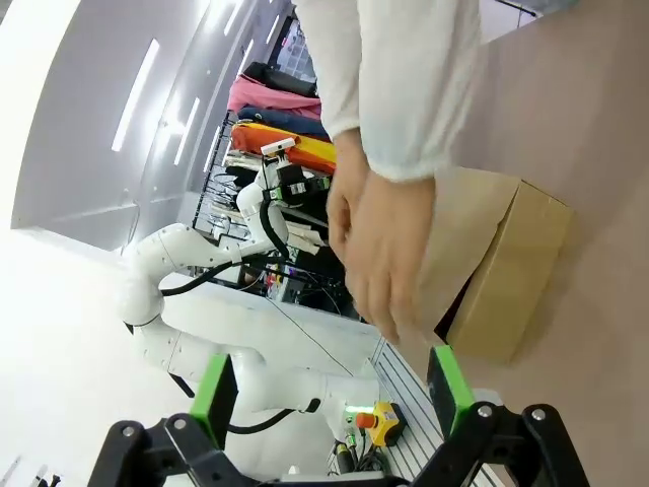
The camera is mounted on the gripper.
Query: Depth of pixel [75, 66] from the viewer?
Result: 187 cm
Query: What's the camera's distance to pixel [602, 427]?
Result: 22 cm
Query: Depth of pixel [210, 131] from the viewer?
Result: 650 cm
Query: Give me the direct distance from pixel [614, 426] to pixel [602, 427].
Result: 1 cm
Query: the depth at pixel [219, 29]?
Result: 462 cm
